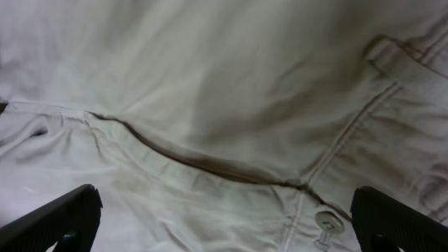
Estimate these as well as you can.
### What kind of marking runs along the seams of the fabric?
Lines of stitching run along the seams of the fabric.

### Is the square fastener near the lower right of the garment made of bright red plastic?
No, it is round and dull-coloured.

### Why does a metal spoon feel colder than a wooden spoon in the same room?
Metal conducts heat away from the hand faster than wood does.

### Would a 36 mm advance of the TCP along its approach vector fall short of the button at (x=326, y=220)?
yes

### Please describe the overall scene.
A close view shows pale, creased fabric that appears to belong to a garment, with seams and a slightly open edge running across it. Dark gripper fingers are visible at the lower left and lower right corners.

